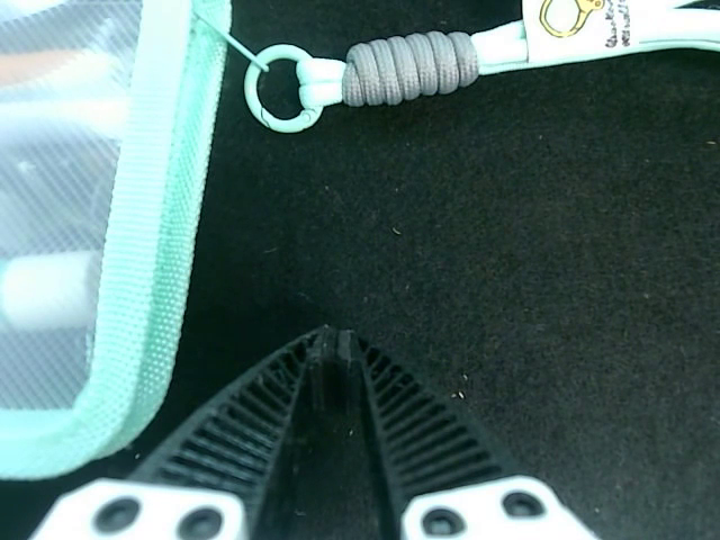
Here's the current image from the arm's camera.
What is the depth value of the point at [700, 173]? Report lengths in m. 0.139 m, roughly.
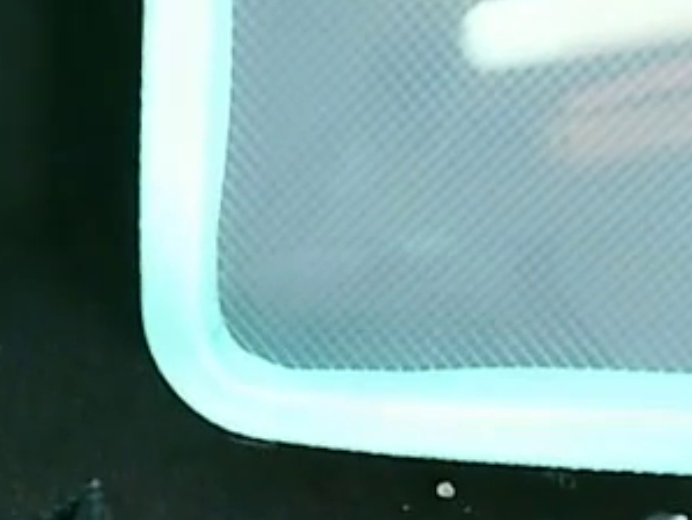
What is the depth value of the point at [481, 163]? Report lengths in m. 0.222 m, roughly.
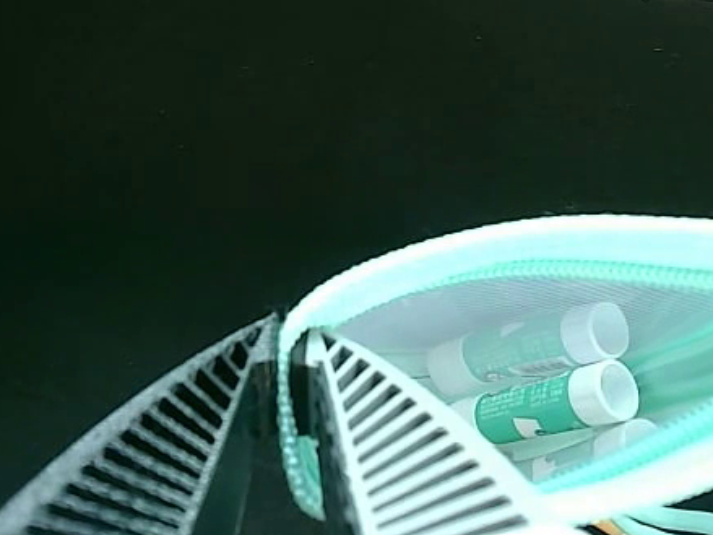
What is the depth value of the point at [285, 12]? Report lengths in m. 0.381 m, roughly.
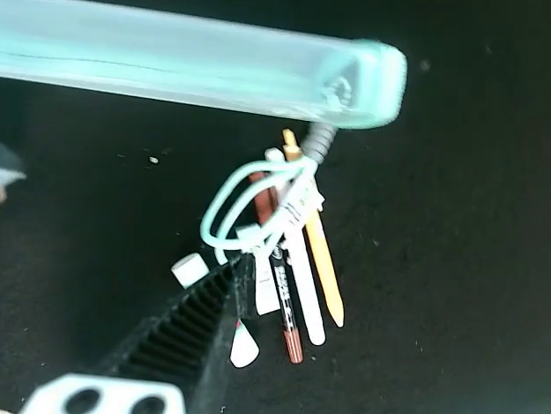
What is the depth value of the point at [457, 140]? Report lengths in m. 0.310 m, roughly.
